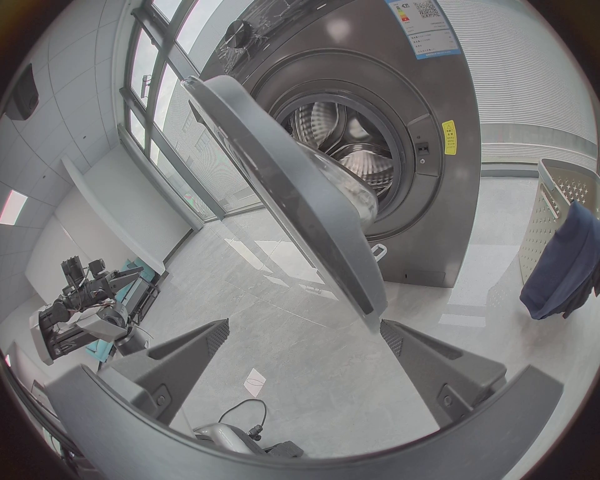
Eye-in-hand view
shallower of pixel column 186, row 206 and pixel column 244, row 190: pixel column 244, row 190
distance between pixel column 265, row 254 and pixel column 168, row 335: 4 ft
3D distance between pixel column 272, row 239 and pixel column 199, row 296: 3 ft
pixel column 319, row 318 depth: 2 ft
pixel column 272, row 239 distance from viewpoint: 4 ft
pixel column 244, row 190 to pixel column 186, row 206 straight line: 7 ft
